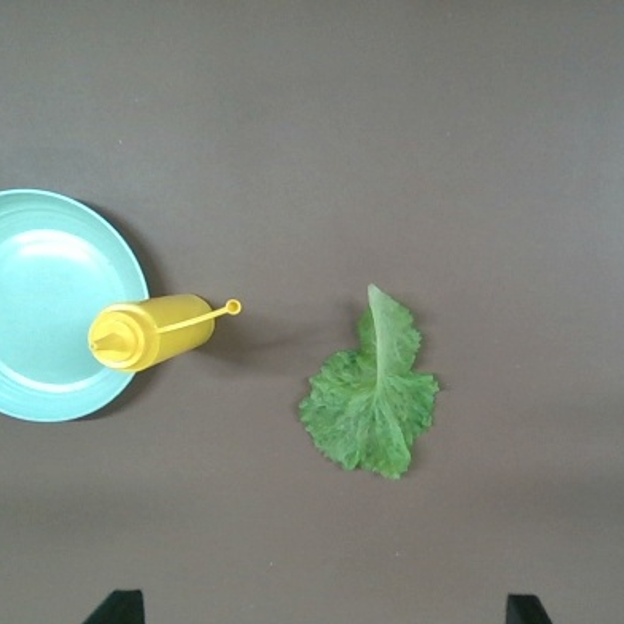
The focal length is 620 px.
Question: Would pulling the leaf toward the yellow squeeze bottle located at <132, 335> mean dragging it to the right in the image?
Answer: No

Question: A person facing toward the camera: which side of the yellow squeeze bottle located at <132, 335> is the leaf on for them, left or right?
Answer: Left

